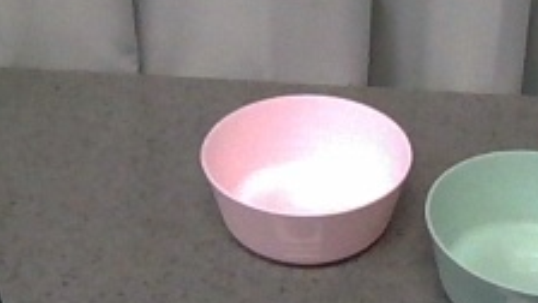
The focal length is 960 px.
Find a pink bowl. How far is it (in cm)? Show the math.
Location: (308, 169)
Edge pixels: (210, 179), (404, 179)
Size in pixels = 404 - 210 = 194 px
Actual size ~ 11.2 cm
Depth = focal length * actual size / size in pixels = 960 * 11.2 / 194 = 55.4 cm
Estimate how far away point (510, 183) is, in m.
0.54
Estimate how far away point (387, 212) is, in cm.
52.4
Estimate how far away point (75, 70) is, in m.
0.72
